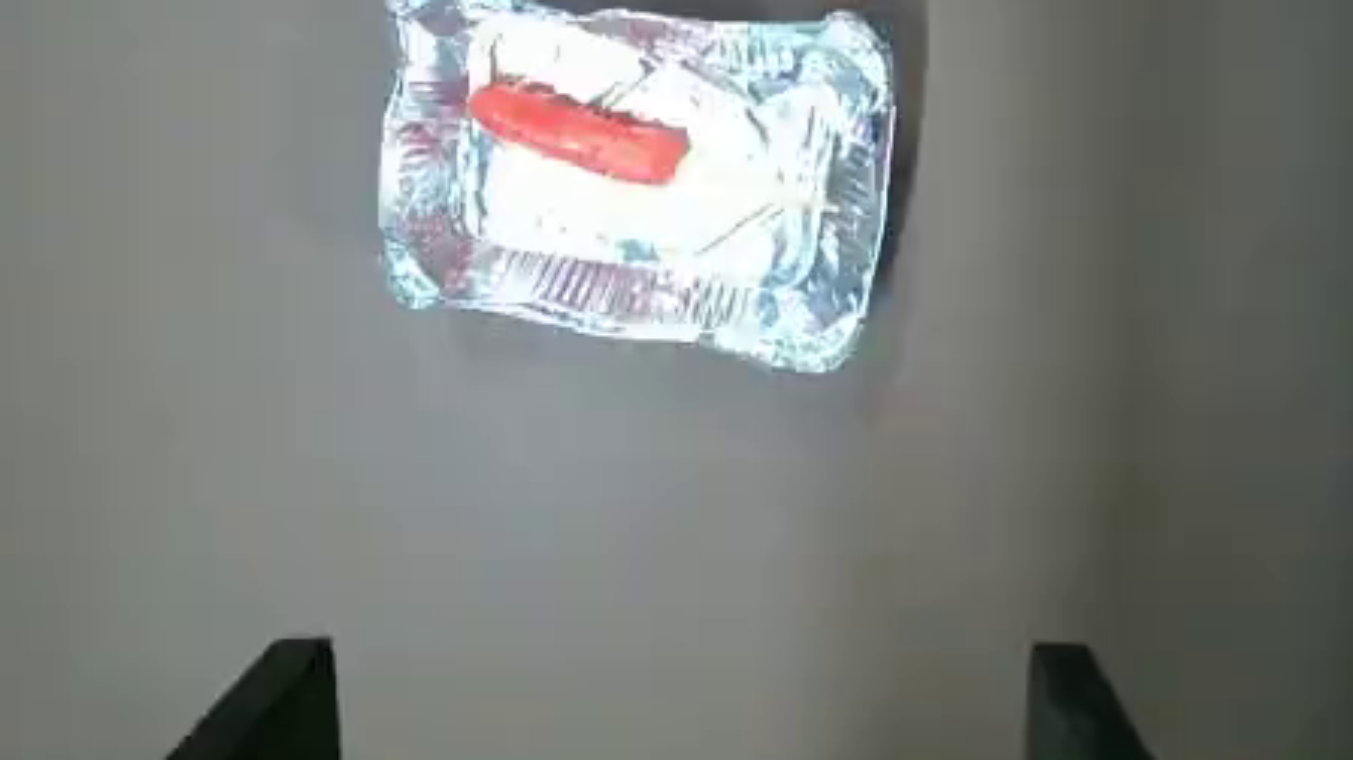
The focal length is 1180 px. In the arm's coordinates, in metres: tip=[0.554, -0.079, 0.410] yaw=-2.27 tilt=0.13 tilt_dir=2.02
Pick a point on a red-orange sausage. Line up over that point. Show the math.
Red-orange sausage: at (631, 149)
Where the gripper would land: (796, 177)
Gap right in the picture ≈ -0.075 m
Gap up in the picture ≈ 0.014 m
Picture right, in the arm's axes = (cos(yaw), sin(yaw)) = (cos(-2.27), sin(-2.27)) = (-0.644, -0.765)
Picture up, in the arm's axes = (-sin(yaw), cos(yaw)) = (0.765, -0.644)
Move = gap right * picture right + gap up * picture up = -0.075 * (-0.644, -0.765) + 0.014 * (0.765, -0.644) = (0.059, 0.048) m
Goal = tip + move = (0.554, -0.079) + (0.059, 0.048) = (0.613, -0.031) m
Distance to move = sqrt(0.059^2 + 0.048^2) = 0.076 m
Lined up to begin with (within 0.02 m)? 0.076 >= 0.02, so no
